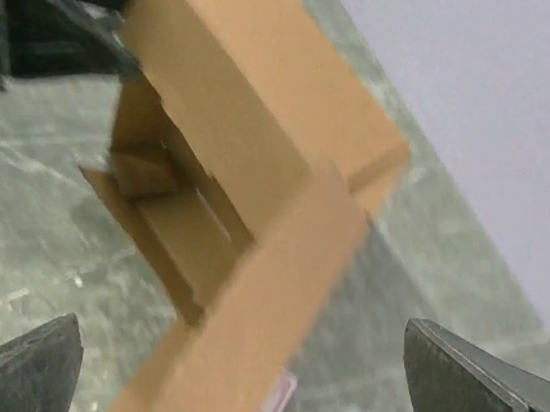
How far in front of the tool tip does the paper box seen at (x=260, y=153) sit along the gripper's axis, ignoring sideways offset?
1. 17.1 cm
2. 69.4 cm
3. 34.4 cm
1
